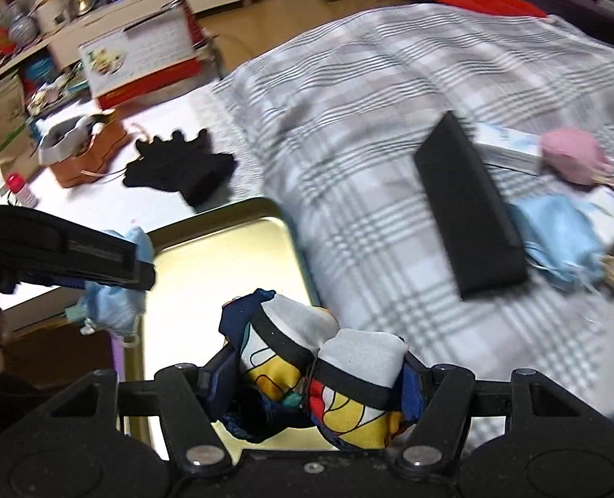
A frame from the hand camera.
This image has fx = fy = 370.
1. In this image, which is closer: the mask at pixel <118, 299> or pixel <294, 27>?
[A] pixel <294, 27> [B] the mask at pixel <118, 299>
[B]
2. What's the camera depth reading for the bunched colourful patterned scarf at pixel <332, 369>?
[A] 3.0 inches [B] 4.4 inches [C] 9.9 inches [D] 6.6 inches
[B]
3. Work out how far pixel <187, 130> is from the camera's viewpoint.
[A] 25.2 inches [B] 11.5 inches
[A]
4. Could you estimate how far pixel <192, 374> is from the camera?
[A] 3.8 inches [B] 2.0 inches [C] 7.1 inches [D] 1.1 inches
[A]
